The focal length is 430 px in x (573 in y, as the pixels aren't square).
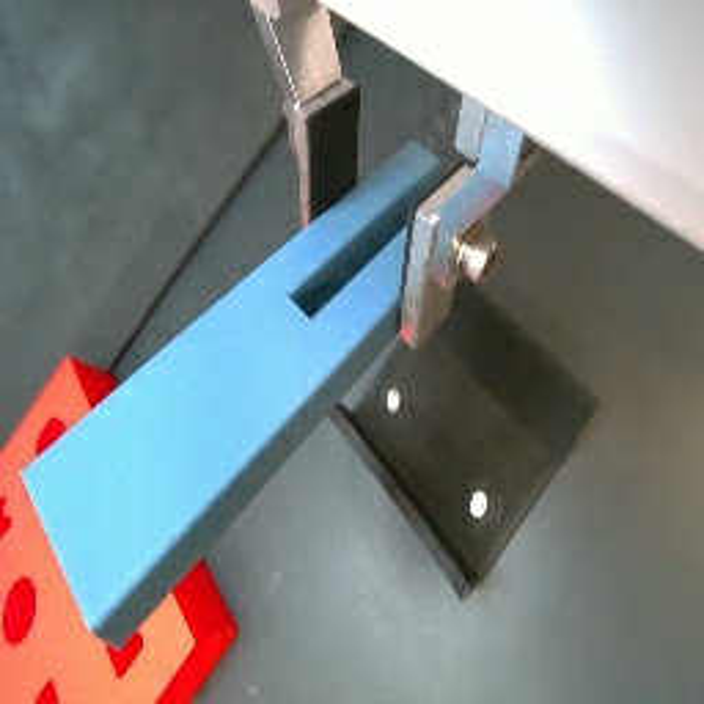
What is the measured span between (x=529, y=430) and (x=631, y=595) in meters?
0.085

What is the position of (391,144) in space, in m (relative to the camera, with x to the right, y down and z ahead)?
(0.041, -0.135, 0.367)

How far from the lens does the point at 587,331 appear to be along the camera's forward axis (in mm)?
278

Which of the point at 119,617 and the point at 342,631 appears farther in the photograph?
the point at 342,631

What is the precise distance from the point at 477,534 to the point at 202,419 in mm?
204

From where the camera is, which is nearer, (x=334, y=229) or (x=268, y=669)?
(x=334, y=229)

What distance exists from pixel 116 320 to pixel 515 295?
35.2cm

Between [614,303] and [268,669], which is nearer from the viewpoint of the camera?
[614,303]

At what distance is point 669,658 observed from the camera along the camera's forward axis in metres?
0.226

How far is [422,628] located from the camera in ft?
0.891

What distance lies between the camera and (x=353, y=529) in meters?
0.302

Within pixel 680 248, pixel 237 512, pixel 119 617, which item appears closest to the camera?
pixel 119 617

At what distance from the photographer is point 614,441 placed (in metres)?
0.258

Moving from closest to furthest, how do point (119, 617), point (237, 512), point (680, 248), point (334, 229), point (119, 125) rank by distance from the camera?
point (119, 617), point (237, 512), point (334, 229), point (680, 248), point (119, 125)

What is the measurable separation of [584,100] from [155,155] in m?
0.399

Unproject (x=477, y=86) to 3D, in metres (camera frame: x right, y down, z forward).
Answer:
(0.023, -0.035, 0.074)

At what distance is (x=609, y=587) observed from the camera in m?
0.242

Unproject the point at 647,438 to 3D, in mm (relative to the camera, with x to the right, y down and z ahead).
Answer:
(180, 37, 252)

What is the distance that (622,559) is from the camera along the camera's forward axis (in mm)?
243

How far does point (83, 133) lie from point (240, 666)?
0.352m

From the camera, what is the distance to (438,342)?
304 millimetres

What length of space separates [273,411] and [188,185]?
0.331m

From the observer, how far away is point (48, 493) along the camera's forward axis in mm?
105
